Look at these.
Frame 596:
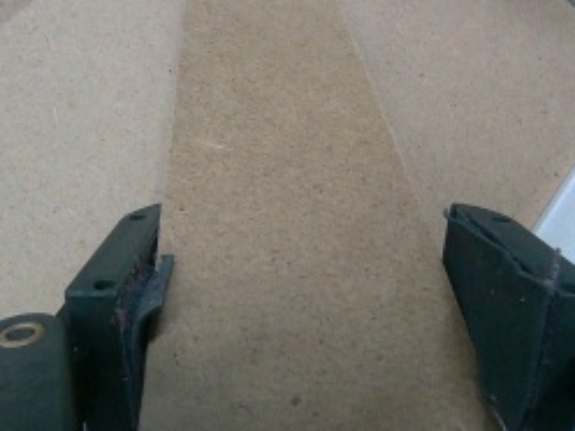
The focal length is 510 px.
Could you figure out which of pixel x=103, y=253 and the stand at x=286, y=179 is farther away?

stand at x=286, y=179

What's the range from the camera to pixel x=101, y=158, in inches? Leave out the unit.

5.8

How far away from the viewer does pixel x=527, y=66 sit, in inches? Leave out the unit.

8.0

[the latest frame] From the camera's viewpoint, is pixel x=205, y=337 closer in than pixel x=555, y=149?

Yes.

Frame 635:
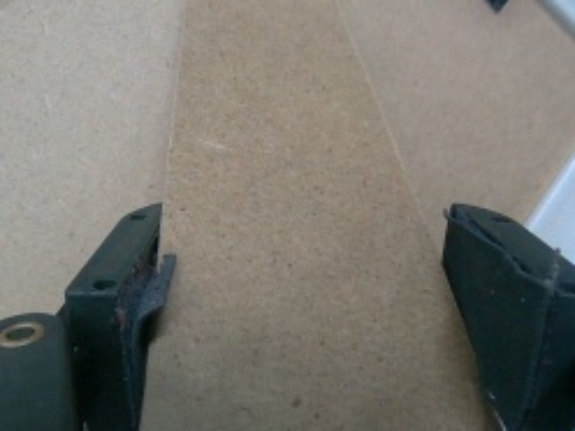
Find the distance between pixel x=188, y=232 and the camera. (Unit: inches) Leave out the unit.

3.6

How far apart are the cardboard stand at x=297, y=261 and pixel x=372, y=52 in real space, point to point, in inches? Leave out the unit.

4.9

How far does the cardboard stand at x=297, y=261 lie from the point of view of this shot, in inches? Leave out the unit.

3.6

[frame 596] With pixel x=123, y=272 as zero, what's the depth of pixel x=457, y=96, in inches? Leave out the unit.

4.4

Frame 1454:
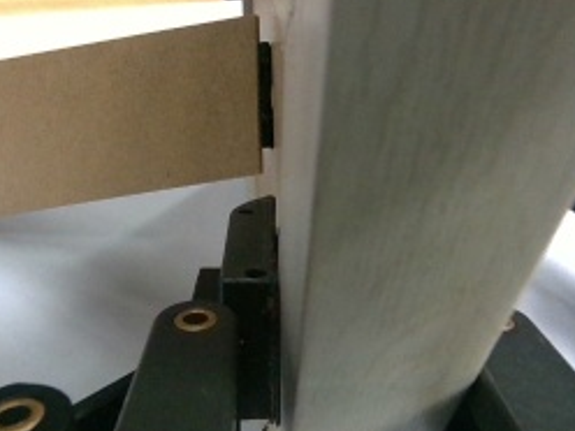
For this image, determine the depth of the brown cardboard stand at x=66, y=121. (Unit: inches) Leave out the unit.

6.8

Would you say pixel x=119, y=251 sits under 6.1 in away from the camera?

No.

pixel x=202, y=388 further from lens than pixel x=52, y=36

No.

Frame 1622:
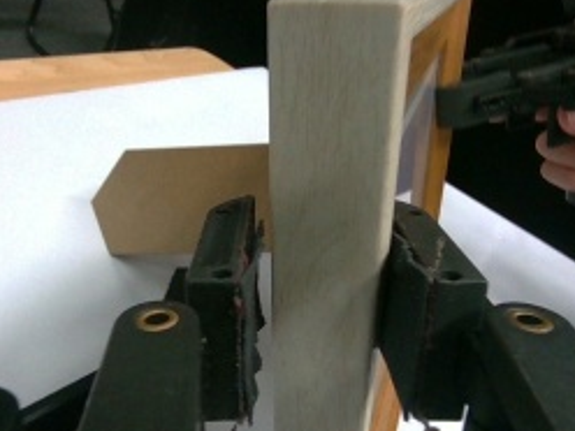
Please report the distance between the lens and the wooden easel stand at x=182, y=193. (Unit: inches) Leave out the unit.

9.9

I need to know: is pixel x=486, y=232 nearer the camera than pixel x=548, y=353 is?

No.

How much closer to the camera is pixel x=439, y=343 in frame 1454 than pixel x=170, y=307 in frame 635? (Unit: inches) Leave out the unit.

0.8

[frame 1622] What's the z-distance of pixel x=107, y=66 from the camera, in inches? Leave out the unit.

19.9

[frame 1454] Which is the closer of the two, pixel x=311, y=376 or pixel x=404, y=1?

pixel x=404, y=1

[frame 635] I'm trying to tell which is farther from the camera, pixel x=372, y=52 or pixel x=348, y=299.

pixel x=372, y=52

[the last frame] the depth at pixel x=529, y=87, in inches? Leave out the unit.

10.7

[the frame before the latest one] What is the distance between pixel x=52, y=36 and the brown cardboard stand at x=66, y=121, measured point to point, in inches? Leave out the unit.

8.8

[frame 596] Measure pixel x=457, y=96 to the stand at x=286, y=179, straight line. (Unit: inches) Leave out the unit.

4.3

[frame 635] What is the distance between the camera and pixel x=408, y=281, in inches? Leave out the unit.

3.7

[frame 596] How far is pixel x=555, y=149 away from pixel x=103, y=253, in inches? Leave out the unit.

6.8

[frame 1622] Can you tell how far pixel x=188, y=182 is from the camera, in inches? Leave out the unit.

9.7

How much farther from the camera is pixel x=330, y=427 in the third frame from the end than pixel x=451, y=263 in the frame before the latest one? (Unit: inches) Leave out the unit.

0.8

